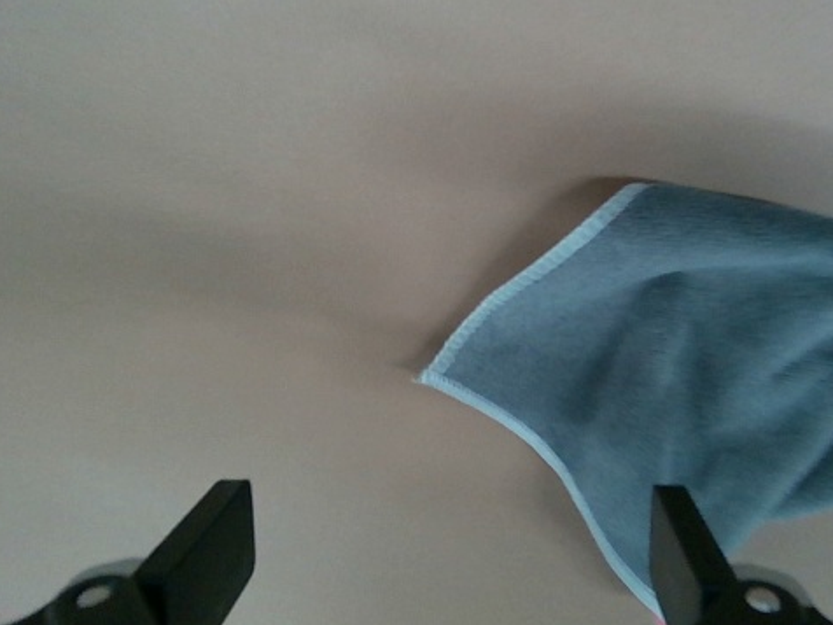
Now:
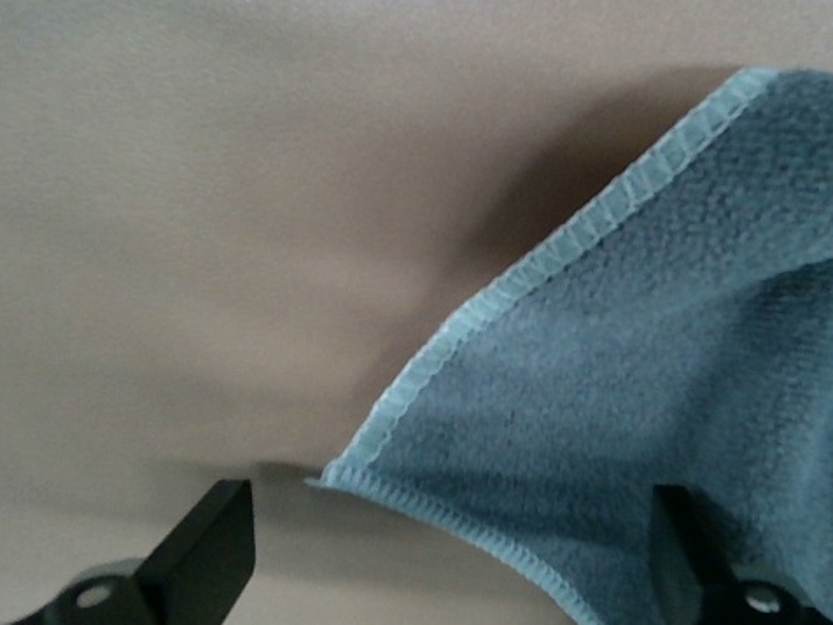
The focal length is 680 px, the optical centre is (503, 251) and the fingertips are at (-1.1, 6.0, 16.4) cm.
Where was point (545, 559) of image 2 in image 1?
[533, 429]
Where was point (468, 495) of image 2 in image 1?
[493, 392]
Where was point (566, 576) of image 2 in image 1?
[544, 439]
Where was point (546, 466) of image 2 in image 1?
[535, 377]
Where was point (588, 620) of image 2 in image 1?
[555, 462]
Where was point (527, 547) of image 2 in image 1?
[524, 422]
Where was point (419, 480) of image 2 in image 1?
[468, 383]
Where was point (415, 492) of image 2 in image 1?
[466, 389]
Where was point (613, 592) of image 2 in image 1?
[566, 445]
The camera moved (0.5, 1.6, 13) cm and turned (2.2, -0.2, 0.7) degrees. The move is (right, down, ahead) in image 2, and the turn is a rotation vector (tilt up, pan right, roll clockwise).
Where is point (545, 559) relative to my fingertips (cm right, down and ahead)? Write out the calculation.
In image 1: (533, 429)
Lens distortion: small
Without the rotation = (533, 429) rotated by (-2.2, 0.2, -0.7) degrees = (538, 457)
Shift in y = 457 − 559 = -102 px
Pixels from centre = 457 − 251 = 206 px
Depth = (focal length × move down − pixels from centre × move ahead) ÷ shift = (680 × 1.6 − 206 × 13) ÷ (-102) = (1088 − 2678) ÷ (-102) = -1590 ÷ (-102) = 15.6 cm
Right of the camera = (x − centre x) × depth ÷ focal length = (545 − 503) × 15.6 ÷ 680 = 1.0 cm
Down from the camera = (y − centre y) × depth ÷ focal length = (559 − 251) × 15.6 ÷ 680 = 7.1 cm
From the fingertips = (right, down, depth) − fingertips = (1.0, 7.1, 15.6) − (-1.1, 6.0, 16.4) = (2.1, 1.1, -0.8) cm
Is that point where the fingertips would close? maybe
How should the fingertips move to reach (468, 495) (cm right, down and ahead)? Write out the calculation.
In image 1: (493, 392)
Lens distortion: small
Without the rotation = (493, 392) rotated by (-2.2, 0.2, -0.7) degrees = (497, 420)
Shift in y = 420 − 495 = -75 px
Pixels from centre = 420 − 251 = 169 px
Depth = (focal length × move down − pixels from centre × move ahead) ÷ shift = (680 × 1.6 − 169 × 13) ÷ (-75) = (1088 − 2197) ÷ (-75) = -1109 ÷ (-75) = 14.8 cm
Right of the camera = (x − centre x) × depth ÷ focal length = (468 − 503) × 14.8 ÷ 680 = -0.8 cm
Down from the camera = (y − centre y) × depth ÷ focal length = (495 − 251) × 14.8 ÷ 680 = 5.3 cm
From the fingertips = (right, down, depth) − fingertips = (-0.8, 5.3, 14.8) − (-1.1, 6.0, 16.4) = (0.3, -0.7, -1.6) cm
Is that point where the fingertips would close? yes
